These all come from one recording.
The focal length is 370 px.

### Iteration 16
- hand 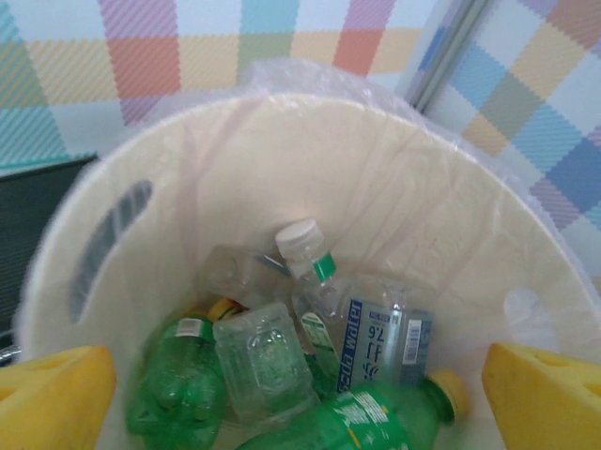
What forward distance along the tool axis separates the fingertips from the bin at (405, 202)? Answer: ~19.9 centimetres
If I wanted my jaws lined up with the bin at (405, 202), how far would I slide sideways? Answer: Right by 8.6 centimetres

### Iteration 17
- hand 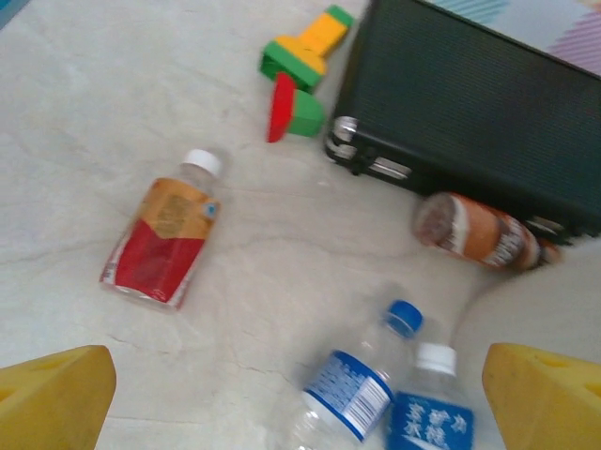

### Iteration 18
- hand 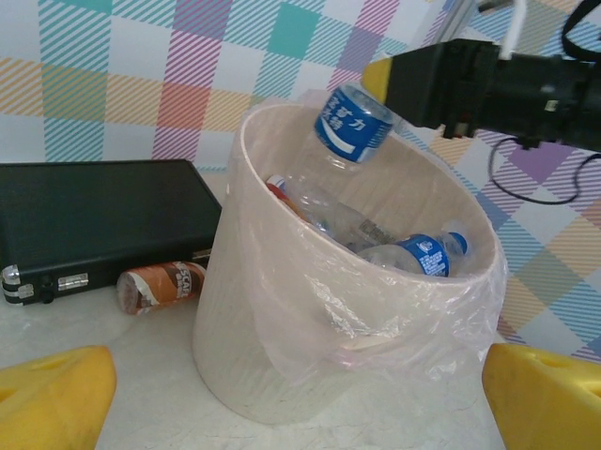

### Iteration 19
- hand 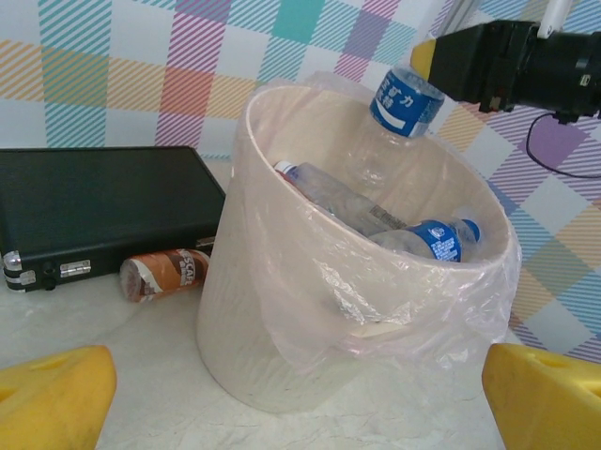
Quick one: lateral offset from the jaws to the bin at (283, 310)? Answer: Left by 0.9 centimetres
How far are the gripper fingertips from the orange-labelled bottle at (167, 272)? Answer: ~38.1 centimetres
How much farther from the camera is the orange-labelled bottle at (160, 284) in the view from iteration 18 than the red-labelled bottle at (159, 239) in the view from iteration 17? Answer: 18.1 centimetres
